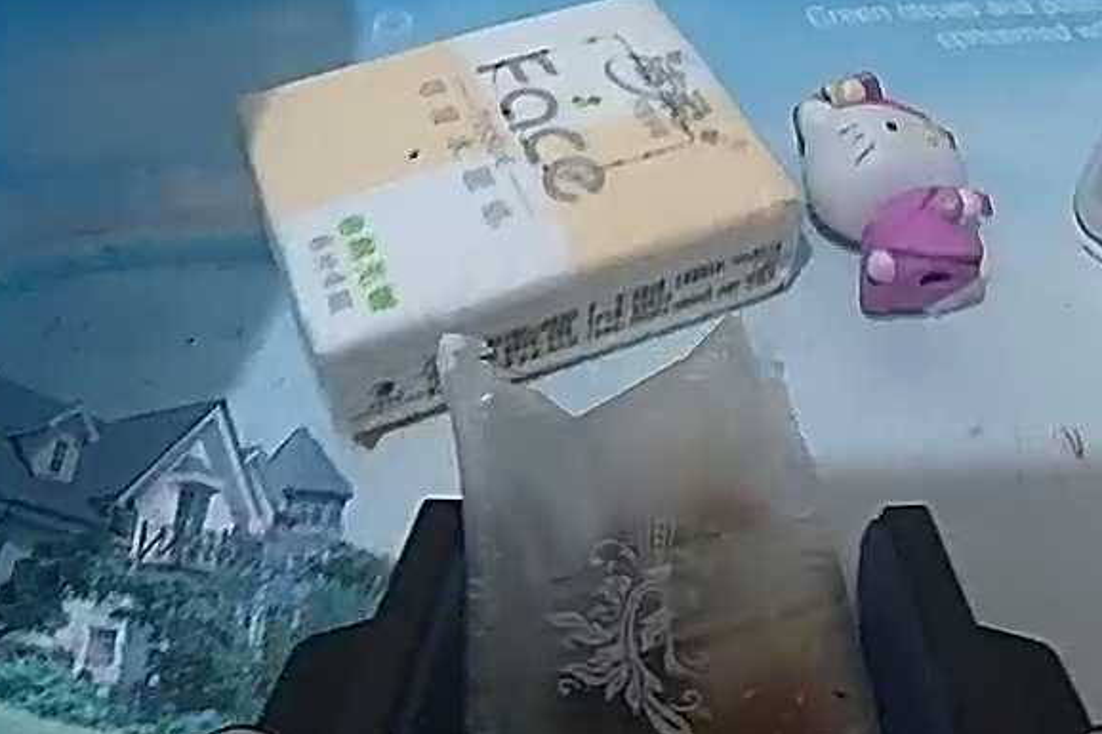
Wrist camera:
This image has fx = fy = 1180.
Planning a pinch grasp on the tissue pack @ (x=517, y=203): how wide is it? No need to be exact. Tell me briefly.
The true width of the tissue pack @ (x=517, y=203) is 6 centimetres.

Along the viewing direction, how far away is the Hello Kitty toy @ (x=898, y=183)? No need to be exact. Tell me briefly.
The Hello Kitty toy @ (x=898, y=183) is at a depth of 15 centimetres.

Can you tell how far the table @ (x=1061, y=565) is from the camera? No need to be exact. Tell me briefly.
The table @ (x=1061, y=565) has a depth from the camera of 13 centimetres.

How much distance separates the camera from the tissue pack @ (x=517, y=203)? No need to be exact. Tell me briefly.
From the lens, the tissue pack @ (x=517, y=203) is about 14 centimetres away.

